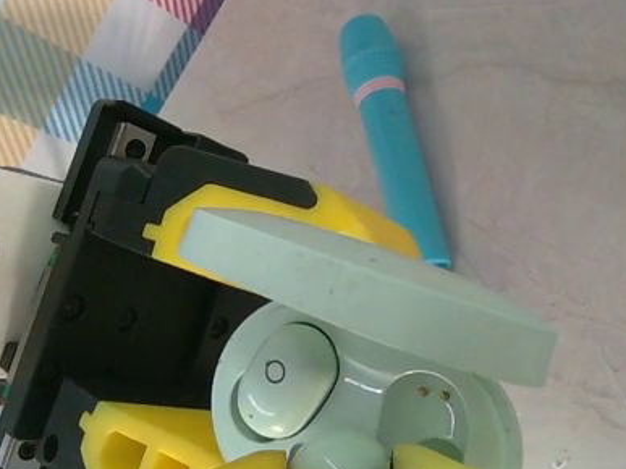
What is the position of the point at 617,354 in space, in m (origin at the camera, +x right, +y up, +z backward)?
(0.166, -0.066, -0.340)

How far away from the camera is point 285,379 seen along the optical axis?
0.111 metres

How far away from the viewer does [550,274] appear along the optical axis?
0.374m

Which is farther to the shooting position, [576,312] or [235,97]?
[235,97]

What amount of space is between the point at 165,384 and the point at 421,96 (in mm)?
353

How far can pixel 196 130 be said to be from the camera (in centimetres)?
62.5

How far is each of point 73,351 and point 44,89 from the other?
570mm

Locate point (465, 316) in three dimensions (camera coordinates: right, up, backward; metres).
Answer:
(0.019, -0.010, -0.079)

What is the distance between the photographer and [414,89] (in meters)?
0.473

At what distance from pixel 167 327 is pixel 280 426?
0.063 m

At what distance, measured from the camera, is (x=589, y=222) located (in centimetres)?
36.7

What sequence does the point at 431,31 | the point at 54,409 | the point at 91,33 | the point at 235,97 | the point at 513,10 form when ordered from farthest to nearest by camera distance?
the point at 91,33 > the point at 235,97 > the point at 431,31 > the point at 513,10 > the point at 54,409

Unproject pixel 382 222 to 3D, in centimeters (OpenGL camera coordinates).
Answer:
(1.5, 0.3, -13.5)

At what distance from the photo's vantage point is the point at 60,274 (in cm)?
14.9

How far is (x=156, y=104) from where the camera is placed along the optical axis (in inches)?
28.77

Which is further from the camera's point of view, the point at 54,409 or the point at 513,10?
the point at 513,10

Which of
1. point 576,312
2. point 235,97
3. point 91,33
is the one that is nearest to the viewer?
point 576,312

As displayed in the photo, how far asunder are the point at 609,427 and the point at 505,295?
0.095 metres

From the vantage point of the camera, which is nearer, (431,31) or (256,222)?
(256,222)

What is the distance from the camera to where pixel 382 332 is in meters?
0.078

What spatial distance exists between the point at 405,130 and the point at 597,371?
0.648 feet

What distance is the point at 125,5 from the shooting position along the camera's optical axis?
654 mm

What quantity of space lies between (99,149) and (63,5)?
533 millimetres
